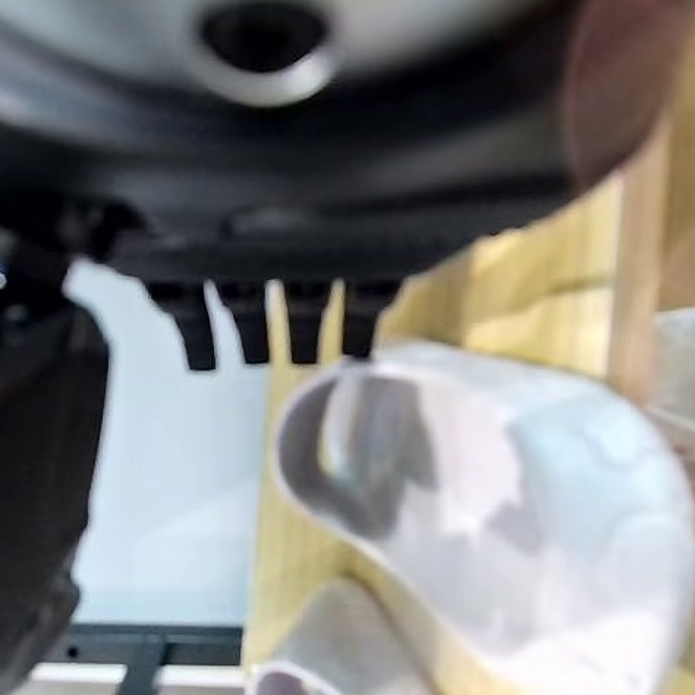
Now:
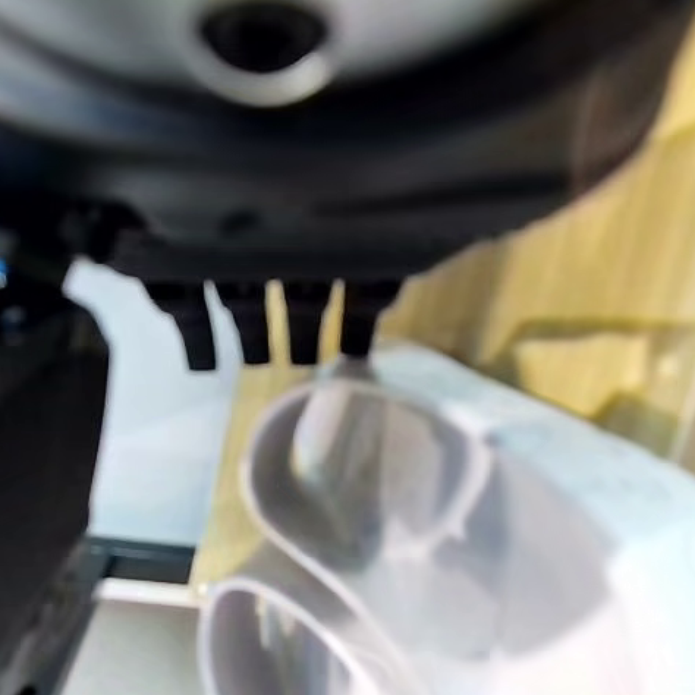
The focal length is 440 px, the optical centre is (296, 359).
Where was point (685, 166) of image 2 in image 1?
[552, 297]
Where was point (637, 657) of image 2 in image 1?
out of view
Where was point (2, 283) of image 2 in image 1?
on the gripper
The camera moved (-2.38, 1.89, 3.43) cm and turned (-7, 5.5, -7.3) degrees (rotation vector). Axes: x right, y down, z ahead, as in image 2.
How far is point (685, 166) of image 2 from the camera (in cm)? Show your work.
In image 1: (552, 297)
Lens distortion: small
With the camera's turn undone = (552, 297) rotated by (7, -5.5, 7.3) degrees = (512, 275)
Disparity in x = 512 - 685 = -173 px
Pixels from centre = 512 - 296 = 216 px
Depth = (focal length * move right - pixels from centre * move ahead) / disparity = (440 * (-2.38) - 216 * 3.43) / (-173) = (-1047.2 - 740.88) / (-173) = -1788.08 / (-173) = 10.3 cm
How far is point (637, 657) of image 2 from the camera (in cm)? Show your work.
In image 1: out of view, so can't triangulate
Depth by eye: about 8.3 cm
